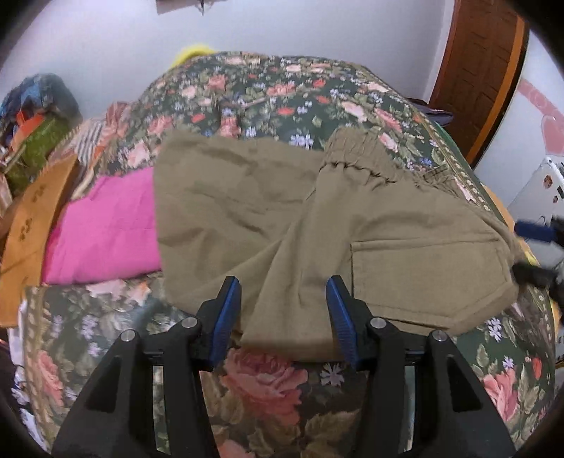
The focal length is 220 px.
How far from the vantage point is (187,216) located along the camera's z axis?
0.144 m

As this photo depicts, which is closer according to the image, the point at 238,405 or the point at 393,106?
the point at 238,405

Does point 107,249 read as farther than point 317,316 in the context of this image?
Yes

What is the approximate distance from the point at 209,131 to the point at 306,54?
1.321m

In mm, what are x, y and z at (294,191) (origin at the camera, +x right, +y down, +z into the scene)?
(9, -26, 161)

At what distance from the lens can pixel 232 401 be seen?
3.72 inches

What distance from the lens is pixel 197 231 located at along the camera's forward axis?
14.1cm

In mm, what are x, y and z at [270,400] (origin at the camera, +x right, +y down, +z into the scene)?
(-7, 94, 89)

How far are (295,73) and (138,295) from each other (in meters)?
0.495

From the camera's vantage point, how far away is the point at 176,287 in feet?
0.415

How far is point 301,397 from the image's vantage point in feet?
0.289

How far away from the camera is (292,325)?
105mm

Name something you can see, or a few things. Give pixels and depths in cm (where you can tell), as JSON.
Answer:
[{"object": "floral bedspread", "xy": [267, 384], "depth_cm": 9.6}, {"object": "pink cloth", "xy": [105, 229], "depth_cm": 18.3}, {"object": "cardboard box", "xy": [31, 218]}]

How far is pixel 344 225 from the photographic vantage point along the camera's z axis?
13.9cm

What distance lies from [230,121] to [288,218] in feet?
0.566

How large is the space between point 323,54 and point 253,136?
1.434 m

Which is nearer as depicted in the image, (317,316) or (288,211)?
(317,316)

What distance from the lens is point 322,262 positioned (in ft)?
0.411
